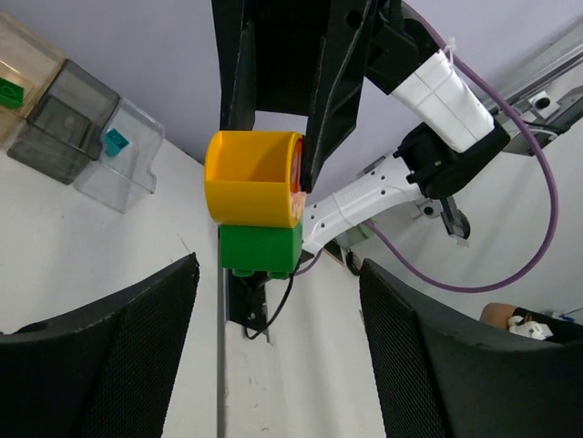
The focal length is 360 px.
i need the depth for the tan box
Answer in a sentence. -> It's 47.3 cm away.
teal brick visible? Yes or no? -> Yes.
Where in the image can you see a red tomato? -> This photo doesn't show any red tomato.
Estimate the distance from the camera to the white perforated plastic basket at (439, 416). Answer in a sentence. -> This image doesn't seem to have a white perforated plastic basket in it.
the green brick at (261, 248) further from lens than the point at (348, 326)
Yes or no? -> No.
